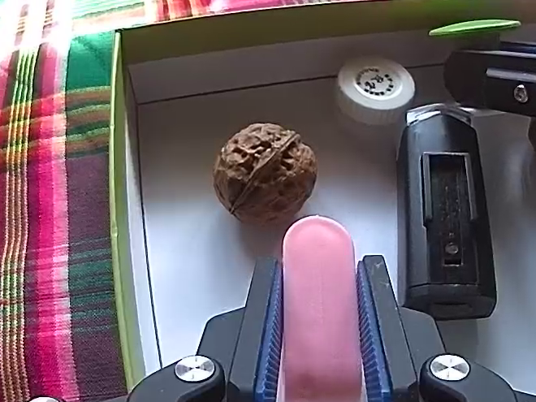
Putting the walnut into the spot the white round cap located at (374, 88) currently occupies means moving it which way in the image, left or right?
right
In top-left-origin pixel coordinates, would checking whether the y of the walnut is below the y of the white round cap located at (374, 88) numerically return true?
no
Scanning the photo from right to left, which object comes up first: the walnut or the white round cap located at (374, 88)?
the white round cap
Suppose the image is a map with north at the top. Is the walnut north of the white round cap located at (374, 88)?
no
